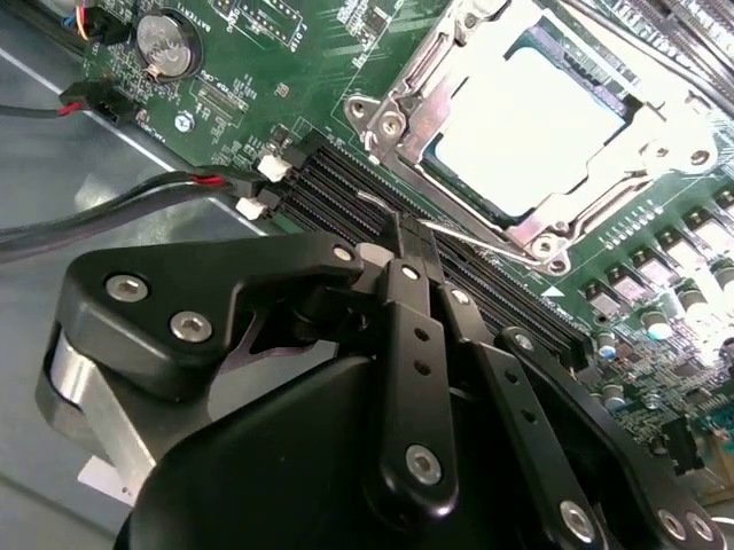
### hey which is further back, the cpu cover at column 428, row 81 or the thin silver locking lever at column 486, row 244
the thin silver locking lever

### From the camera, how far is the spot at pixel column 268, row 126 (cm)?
16.7 centimeters

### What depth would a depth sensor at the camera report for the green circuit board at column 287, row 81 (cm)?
15.5 centimeters

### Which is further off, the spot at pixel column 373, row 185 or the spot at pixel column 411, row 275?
the spot at pixel column 373, row 185

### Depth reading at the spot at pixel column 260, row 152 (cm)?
17.3 centimeters

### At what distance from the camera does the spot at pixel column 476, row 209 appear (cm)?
16.1 centimeters

